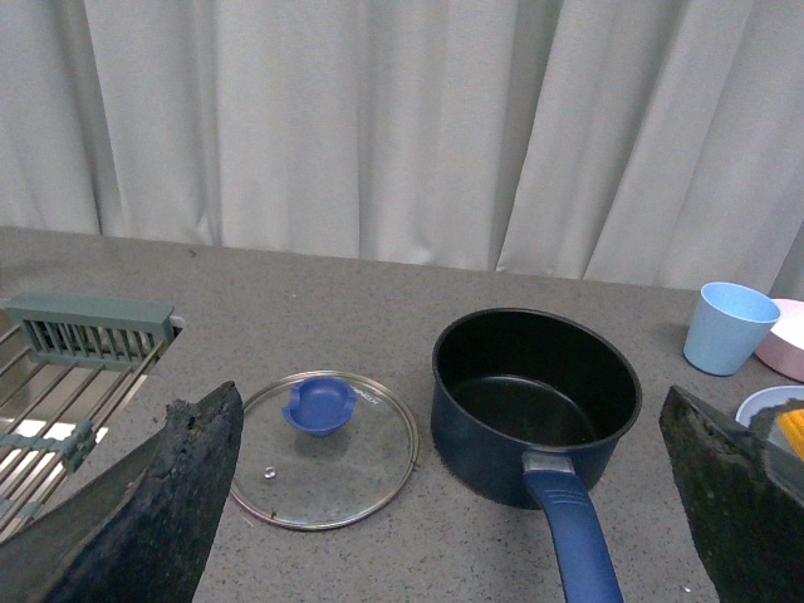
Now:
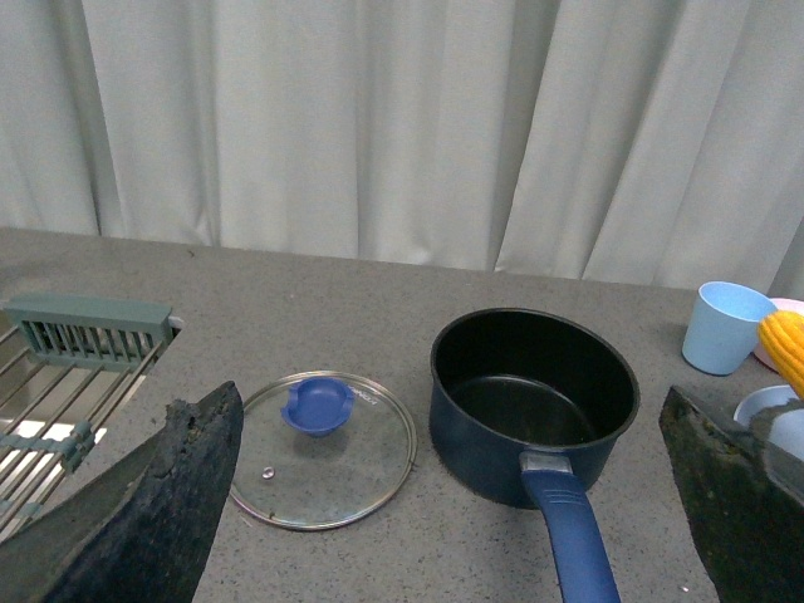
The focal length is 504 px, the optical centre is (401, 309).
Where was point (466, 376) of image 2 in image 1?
[468, 376]
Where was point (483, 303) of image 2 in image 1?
[484, 303]
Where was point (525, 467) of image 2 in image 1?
[527, 468]
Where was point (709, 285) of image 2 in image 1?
[710, 286]
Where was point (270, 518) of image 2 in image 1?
[272, 518]
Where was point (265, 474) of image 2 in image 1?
[267, 473]
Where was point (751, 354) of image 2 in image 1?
[753, 355]
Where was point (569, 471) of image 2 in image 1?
[571, 472]
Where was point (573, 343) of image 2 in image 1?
[575, 343]
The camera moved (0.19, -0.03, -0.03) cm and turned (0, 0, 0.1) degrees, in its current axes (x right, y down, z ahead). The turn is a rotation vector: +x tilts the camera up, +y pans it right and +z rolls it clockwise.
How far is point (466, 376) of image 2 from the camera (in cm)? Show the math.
Same point in image 1: (468, 376)
Lens distortion: small
With the camera's turn undone = (468, 376) rotated by (0, 0, -0.1) degrees = (468, 376)
Parallax in x = 468 - 466 = 2 px, too small to triangulate
Estimated depth ≈ 50.5 cm
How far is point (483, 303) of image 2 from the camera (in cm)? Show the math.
Same point in image 1: (484, 303)
Lens distortion: small
With the camera's turn undone = (484, 303) rotated by (0, 0, -0.1) degrees = (484, 303)
Parallax in x = 484 - 483 = 1 px, too small to triangulate
Estimated depth ≈ 64.9 cm
